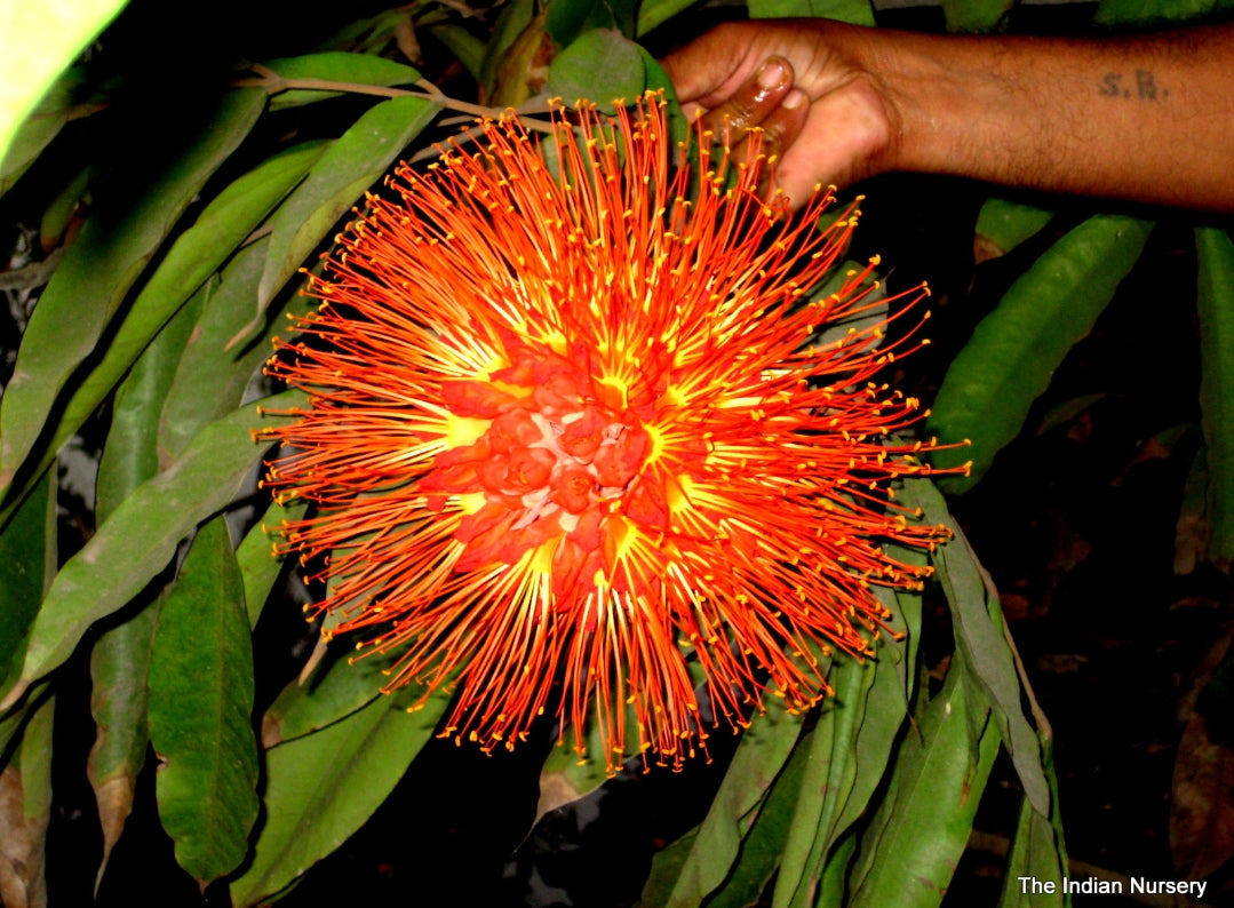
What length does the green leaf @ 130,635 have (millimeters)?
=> 210 millimeters
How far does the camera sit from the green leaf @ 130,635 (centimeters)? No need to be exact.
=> 45 centimeters
